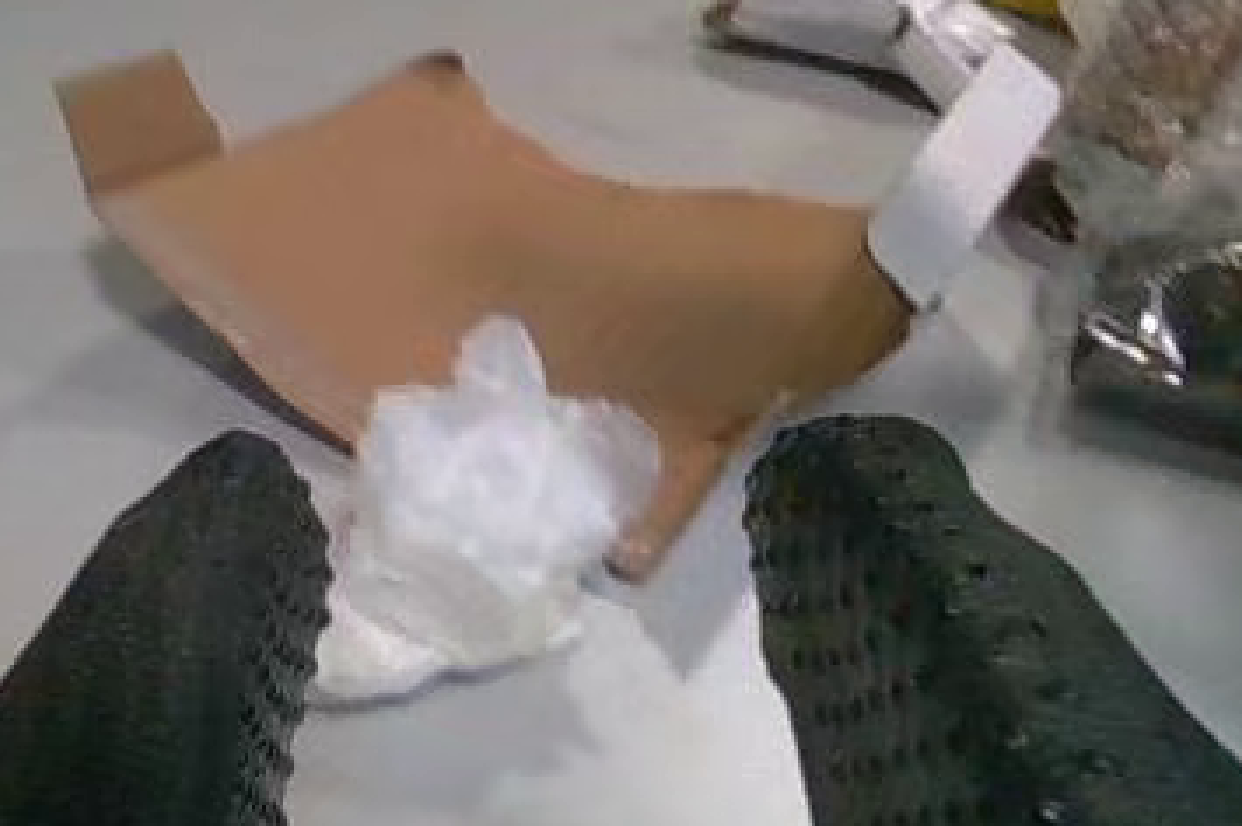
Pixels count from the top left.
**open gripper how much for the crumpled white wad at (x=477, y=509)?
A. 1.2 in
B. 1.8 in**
B

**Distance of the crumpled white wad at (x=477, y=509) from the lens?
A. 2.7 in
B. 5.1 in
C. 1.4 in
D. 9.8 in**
D

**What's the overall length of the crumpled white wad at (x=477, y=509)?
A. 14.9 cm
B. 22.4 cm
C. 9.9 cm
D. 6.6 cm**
D

